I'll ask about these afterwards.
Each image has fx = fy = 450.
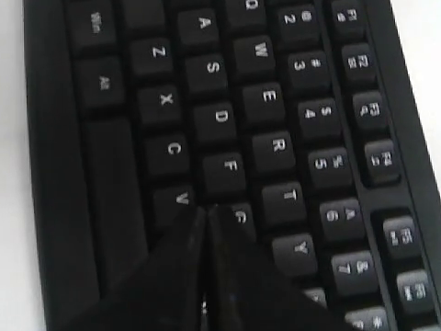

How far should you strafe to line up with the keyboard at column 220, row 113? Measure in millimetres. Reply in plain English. Measured left/right from the fingertips, the keyboard at column 220, row 113 sits 6 millimeters right.
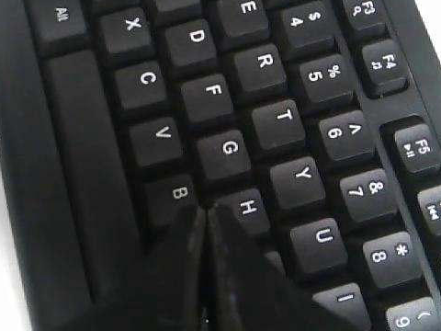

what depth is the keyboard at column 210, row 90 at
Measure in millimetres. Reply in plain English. The camera depth at the keyboard at column 210, row 90 is 141 millimeters.
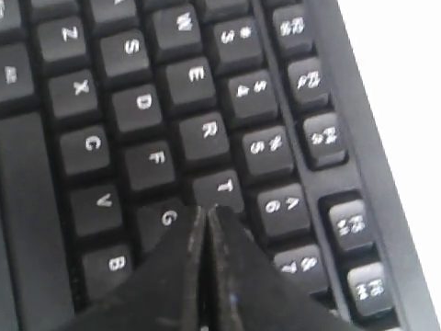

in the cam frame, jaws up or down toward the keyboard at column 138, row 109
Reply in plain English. From the wrist cam's viewpoint, getting the tool on the keyboard at column 138, row 109 means going up.
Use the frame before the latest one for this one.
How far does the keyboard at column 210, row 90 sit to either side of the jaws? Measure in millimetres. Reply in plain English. The left/right displacement of the keyboard at column 210, row 90 relative to the tool tip is 2 millimeters right.
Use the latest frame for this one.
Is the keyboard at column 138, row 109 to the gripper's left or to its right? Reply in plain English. To center on the keyboard at column 138, row 109, the arm must translate left.
